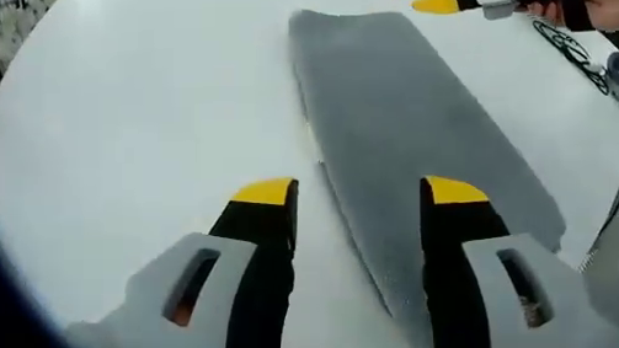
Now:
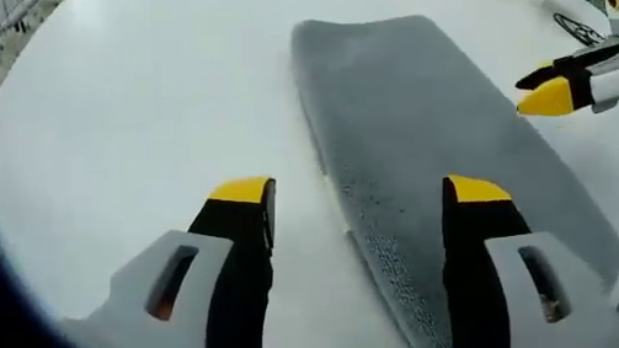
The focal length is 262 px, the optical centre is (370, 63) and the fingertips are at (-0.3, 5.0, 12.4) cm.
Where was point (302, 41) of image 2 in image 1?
[298, 31]
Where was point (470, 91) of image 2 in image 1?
[437, 84]
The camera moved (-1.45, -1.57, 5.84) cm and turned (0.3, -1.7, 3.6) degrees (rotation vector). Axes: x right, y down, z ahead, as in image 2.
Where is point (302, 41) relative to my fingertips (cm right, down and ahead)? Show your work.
In image 1: (298, 31)
Lens distortion: small
With the camera's turn undone = (298, 31) rotated by (-0.3, 1.7, -3.6) degrees = (305, 37)
Disparity in y = 37 - 41 = -4 px, too small to triangulate
Depth by eye: about 25.8 cm
Right of the camera: about -6.9 cm
Down from the camera: about -2.2 cm
From the fingertips = (right, down, depth) - fingertips = (-6.9, -2.2, 25.8) - (-0.3, 5.0, 12.4) = (-6.6, -7.2, 13.4) cm
Would closing now pinch that exact spot? no
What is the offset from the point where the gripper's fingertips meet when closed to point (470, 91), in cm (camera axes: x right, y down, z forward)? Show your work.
In image 1: (437, 84)
Lens distortion: too large to triangulate
Depth by eye: about 24.8 cm
Right of the camera: about 10.0 cm
Down from the camera: about 2.8 cm
From the fingertips = (right, down, depth) - fingertips = (10.0, 2.8, 24.8) - (-0.3, 5.0, 12.4) = (10.3, -2.2, 12.4) cm
Would closing now pinch that exact spot? no
